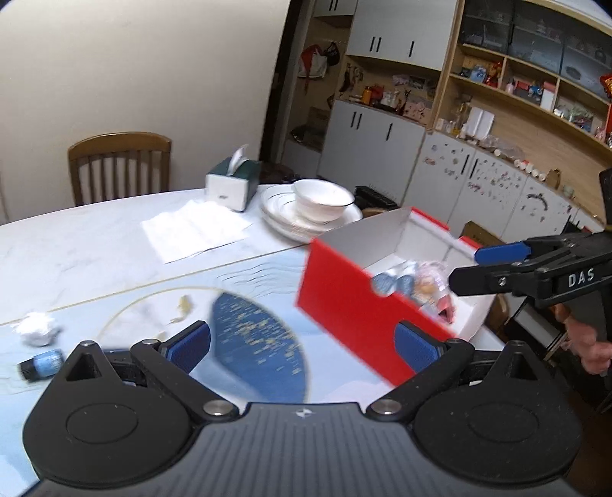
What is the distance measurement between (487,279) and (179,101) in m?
1.274

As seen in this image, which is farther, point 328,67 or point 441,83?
point 328,67

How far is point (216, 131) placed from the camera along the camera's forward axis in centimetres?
121.6

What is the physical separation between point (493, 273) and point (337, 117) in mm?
2664

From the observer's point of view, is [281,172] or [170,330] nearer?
[170,330]

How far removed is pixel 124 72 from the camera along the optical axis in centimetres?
79.0

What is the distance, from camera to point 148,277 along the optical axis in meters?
0.372

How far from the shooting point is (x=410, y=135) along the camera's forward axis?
1967mm

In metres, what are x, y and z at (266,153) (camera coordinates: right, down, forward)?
(-0.444, -1.223, 3.279)

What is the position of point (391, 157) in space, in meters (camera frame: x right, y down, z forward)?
(0.711, -0.785, 2.149)

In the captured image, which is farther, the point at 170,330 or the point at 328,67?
the point at 328,67

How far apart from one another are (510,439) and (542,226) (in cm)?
197.6

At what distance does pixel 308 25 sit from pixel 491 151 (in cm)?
231.0

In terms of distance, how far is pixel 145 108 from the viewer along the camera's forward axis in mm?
943

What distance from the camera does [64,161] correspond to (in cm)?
81.0

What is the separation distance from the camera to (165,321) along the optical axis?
31.8 centimetres

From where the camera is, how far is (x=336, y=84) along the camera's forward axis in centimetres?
248.2
